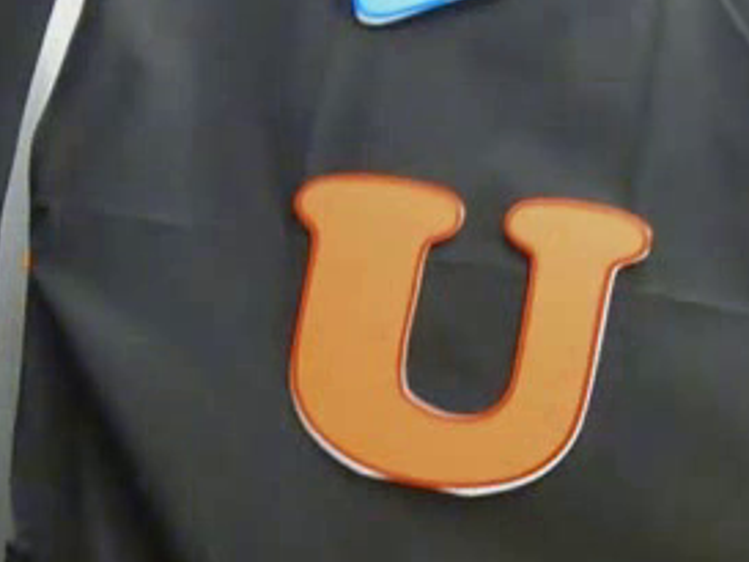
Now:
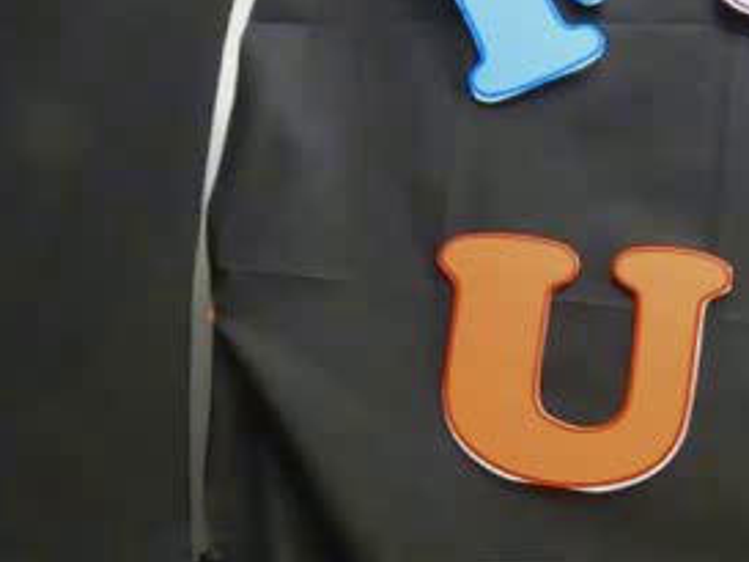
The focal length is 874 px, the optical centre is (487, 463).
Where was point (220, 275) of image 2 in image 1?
[40, 215]
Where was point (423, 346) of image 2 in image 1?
[271, 308]
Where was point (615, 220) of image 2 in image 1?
[514, 167]
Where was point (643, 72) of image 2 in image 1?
out of view
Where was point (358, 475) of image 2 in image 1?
[187, 461]
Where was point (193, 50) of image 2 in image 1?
out of view
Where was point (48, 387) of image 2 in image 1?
out of view
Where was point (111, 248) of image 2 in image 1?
out of view
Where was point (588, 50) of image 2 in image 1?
out of view
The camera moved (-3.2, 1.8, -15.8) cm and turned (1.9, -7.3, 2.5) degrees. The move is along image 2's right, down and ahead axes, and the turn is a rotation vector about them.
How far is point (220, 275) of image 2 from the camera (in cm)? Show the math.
In image 1: (40, 215)
Lens distortion: too large to triangulate
Depth ≈ 97.1 cm
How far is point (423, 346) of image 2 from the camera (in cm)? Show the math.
In image 1: (271, 308)
Lens distortion: too large to triangulate
Depth ≈ 95.0 cm
